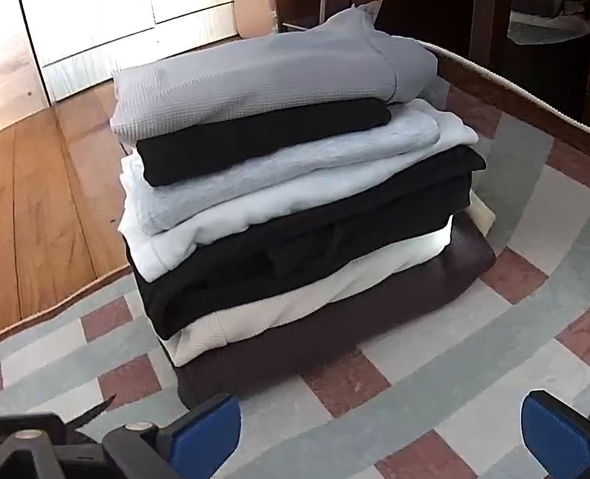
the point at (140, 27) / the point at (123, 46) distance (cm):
7.9
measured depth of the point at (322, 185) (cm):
44.9
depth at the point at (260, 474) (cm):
47.1
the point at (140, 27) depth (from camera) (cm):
149.8
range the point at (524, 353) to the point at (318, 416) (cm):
24.2
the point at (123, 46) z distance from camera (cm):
150.5
